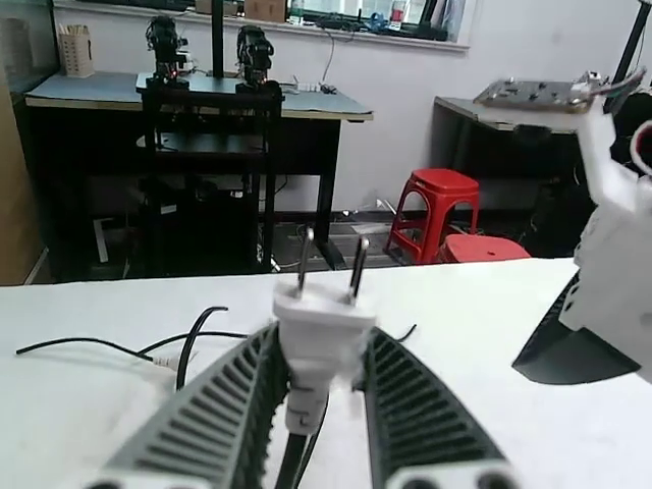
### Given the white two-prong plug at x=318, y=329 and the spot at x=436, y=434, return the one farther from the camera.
The white two-prong plug at x=318, y=329 sits farther back.

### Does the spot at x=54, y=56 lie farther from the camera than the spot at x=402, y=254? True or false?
false

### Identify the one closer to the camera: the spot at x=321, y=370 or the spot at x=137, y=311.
It looks like the spot at x=321, y=370 is nearer.

